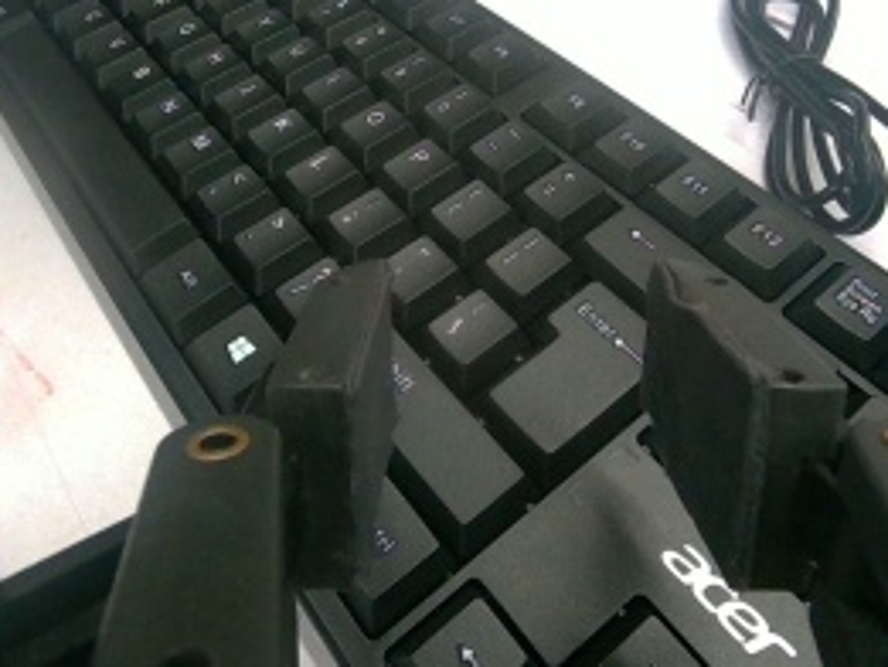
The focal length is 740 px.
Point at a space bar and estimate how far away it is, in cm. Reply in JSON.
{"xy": [141, 219], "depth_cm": 17.3}
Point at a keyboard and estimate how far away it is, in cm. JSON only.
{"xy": [287, 117], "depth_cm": 18.7}
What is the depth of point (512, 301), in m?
0.150
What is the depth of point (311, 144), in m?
0.183
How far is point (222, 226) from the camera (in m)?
0.169
